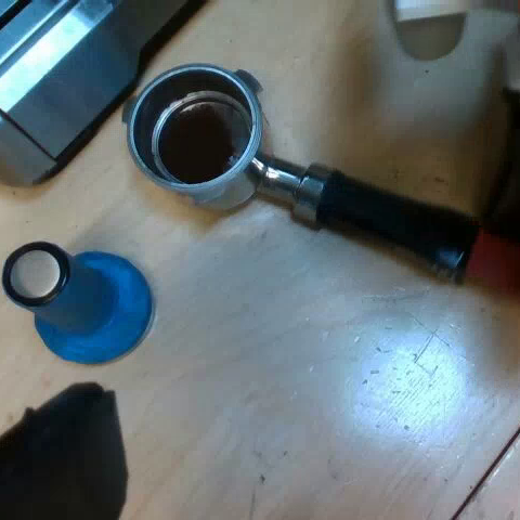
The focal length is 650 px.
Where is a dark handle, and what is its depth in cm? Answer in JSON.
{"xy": [392, 217], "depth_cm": 29.3}
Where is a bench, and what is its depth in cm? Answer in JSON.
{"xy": [338, 368], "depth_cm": 30.0}
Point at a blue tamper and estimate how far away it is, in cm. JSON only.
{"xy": [83, 303], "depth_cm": 25.6}
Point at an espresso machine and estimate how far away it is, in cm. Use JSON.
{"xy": [56, 76], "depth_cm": 28.1}
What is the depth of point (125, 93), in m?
0.33
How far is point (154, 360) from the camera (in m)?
0.30
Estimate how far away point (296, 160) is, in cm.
32.5
